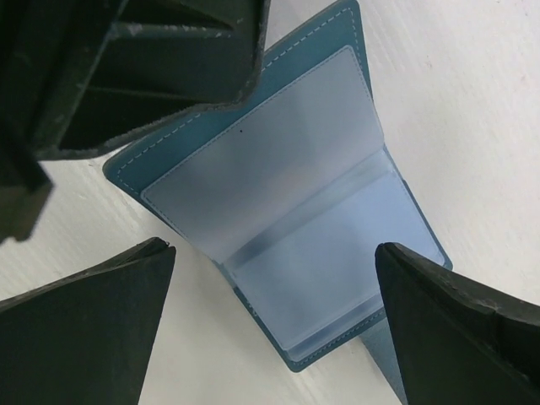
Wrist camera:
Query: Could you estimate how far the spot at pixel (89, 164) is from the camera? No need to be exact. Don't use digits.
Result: seven inches
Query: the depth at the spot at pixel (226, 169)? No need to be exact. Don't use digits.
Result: six inches
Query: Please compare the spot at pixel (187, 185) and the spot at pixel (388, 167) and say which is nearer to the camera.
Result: the spot at pixel (187, 185)
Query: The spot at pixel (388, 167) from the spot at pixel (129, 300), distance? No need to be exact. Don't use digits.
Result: five inches
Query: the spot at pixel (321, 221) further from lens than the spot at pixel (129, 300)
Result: yep
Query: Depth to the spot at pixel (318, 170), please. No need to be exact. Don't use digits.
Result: seven inches
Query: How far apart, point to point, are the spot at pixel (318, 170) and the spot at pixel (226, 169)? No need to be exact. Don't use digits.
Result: two inches
